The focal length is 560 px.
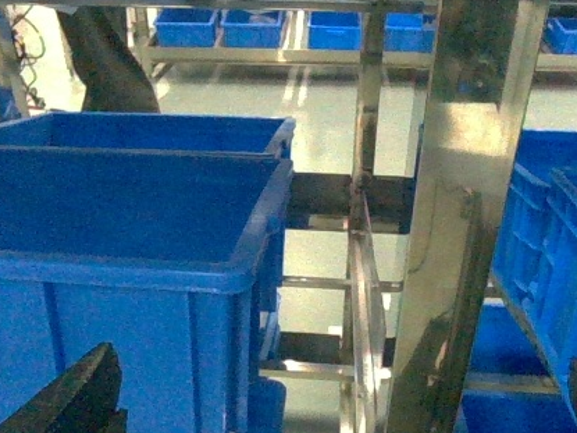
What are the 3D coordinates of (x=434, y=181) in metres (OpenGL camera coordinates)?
(0.056, 0.013, -0.215)

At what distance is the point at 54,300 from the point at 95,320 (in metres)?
0.03

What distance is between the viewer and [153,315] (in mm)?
371

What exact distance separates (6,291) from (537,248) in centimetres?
49.8

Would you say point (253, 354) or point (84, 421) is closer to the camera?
point (84, 421)

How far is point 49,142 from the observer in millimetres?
981

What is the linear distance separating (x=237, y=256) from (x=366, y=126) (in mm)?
674

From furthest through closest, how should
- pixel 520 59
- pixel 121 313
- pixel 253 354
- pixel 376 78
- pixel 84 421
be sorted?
pixel 376 78
pixel 253 354
pixel 121 313
pixel 520 59
pixel 84 421

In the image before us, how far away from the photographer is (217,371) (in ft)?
1.27

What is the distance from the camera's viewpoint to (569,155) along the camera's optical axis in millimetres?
1001

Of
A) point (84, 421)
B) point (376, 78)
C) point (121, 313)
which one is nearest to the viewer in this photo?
point (84, 421)

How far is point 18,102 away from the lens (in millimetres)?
1100

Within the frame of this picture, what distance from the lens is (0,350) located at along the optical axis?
0.40m

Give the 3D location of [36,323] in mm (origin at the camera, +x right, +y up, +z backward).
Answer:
(-168, -72, -380)

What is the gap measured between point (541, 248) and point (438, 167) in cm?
41.7

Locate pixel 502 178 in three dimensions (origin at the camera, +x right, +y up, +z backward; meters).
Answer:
(0.084, 0.015, -0.218)

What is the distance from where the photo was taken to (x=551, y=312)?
54.2cm

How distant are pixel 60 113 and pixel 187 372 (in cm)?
76.3

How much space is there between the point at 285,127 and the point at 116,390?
88.0cm

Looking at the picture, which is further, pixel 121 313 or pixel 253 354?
pixel 253 354

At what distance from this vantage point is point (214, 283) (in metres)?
0.35

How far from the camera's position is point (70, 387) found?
0.08 meters
